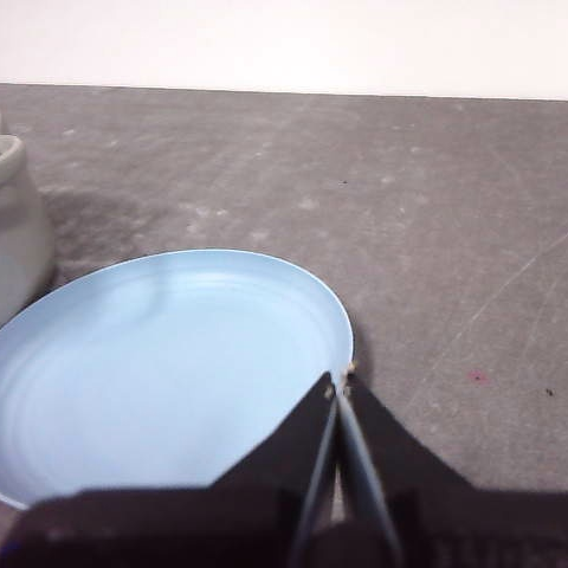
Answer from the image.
Distance from the claw tips to the blue plate seen at <152, 368> is estimated at 20.5 cm.
